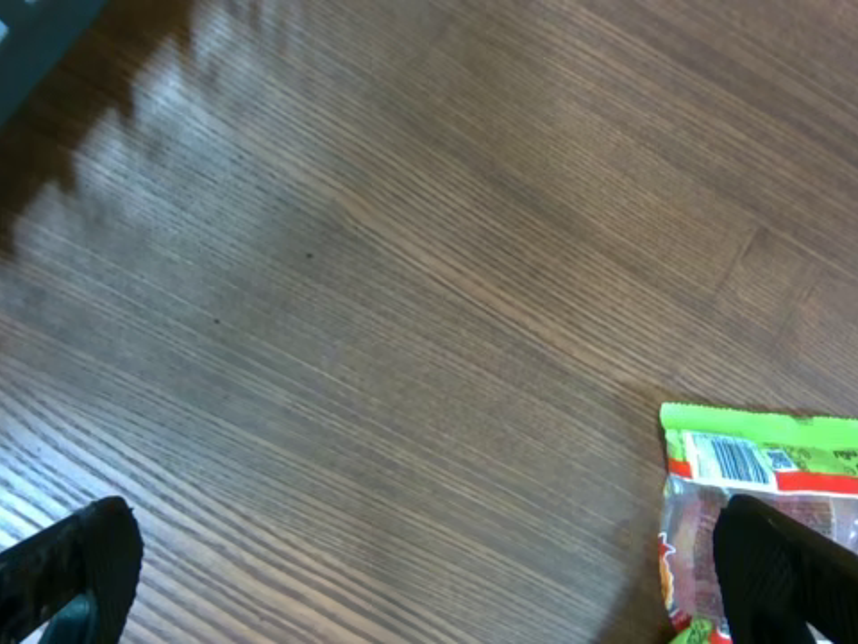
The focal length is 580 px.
The horizontal offset in the image from the tool tip to the green snack bag at 844,471 is 7.5 inches to the right.
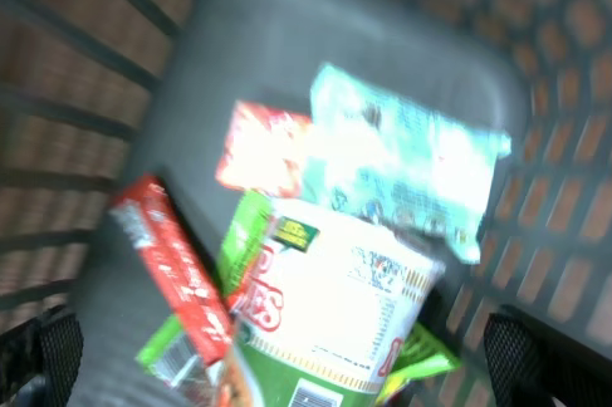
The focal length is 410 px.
The horizontal offset in the image from the tool tip to the barcode at 179,358 is 2.6 inches to the left.
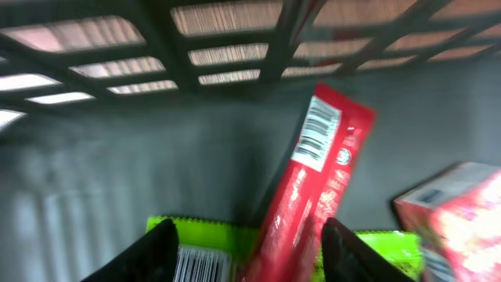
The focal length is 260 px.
The horizontal offset in the image from the tool tip to the barcode label at 321,125 is 1.3 inches to the right.
